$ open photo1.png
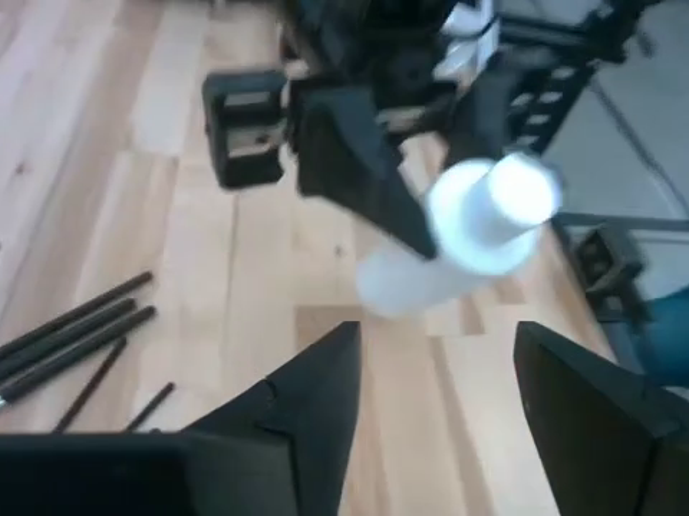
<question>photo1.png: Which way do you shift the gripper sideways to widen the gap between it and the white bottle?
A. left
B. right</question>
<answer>A</answer>
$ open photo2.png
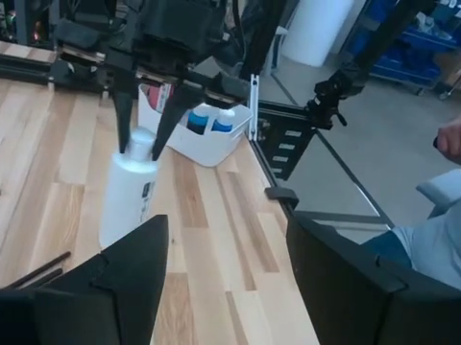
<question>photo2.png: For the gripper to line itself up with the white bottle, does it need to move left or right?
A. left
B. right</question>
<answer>A</answer>
